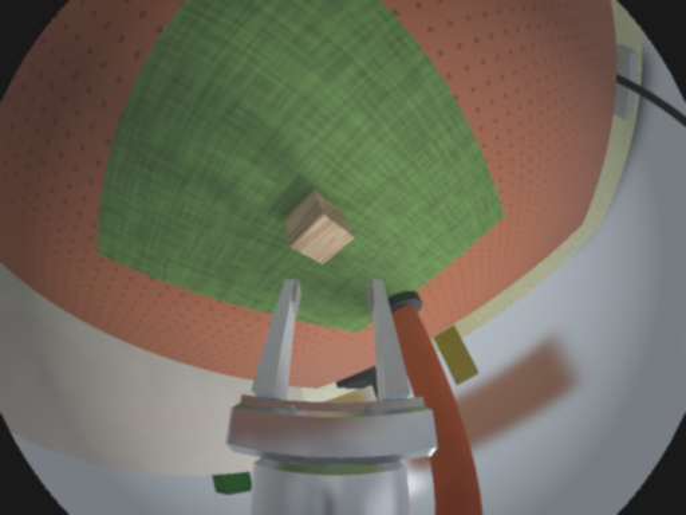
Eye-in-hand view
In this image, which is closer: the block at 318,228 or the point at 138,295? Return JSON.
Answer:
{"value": "block at 318,228"}
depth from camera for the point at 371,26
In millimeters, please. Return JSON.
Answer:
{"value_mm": 109}
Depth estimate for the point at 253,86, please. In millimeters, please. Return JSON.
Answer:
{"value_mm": 125}
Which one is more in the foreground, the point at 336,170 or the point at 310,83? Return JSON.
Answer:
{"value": "point at 310,83"}
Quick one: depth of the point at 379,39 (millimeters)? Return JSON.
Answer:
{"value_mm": 118}
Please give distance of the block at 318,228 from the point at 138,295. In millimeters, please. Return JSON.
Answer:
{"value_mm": 265}
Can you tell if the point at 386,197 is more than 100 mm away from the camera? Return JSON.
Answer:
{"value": true}
